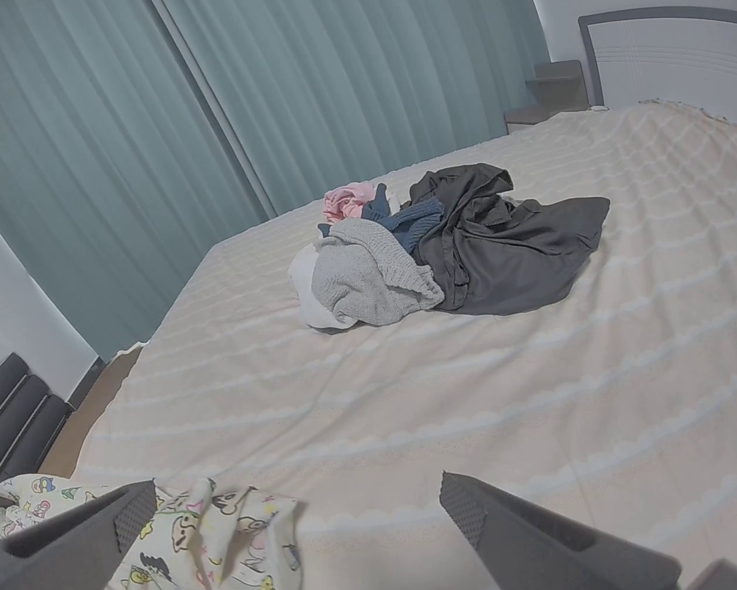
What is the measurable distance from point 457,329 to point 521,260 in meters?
0.130

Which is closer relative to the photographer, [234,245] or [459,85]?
[234,245]

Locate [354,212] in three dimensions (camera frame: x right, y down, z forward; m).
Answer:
(-0.025, -0.168, 0.621)

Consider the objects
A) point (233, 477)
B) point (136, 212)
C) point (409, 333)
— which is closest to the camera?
point (233, 477)

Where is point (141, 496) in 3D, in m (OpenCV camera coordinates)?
(-0.063, 0.058, 0.060)

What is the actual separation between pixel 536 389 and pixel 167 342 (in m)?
0.745

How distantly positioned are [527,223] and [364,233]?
0.792 ft

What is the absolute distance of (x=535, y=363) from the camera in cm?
31.9

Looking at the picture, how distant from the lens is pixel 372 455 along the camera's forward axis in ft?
0.916

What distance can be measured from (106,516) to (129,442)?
19.85 inches

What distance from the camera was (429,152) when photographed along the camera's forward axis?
1521mm

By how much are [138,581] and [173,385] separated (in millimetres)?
363

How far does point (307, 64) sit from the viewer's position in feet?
3.922

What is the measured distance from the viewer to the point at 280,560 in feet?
0.648

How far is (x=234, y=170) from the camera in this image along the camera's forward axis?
53.64 inches

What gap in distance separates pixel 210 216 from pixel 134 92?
0.754 meters

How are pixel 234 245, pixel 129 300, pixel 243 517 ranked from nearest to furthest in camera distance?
1. pixel 243 517
2. pixel 234 245
3. pixel 129 300

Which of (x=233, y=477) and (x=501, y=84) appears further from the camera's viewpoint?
(x=501, y=84)

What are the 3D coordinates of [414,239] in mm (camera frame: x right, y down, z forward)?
(71, -85, 478)

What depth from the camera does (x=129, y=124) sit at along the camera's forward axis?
1.104 m

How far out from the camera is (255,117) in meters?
1.258

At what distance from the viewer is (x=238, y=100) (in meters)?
1.197

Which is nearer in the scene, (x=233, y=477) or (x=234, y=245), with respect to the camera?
(x=233, y=477)
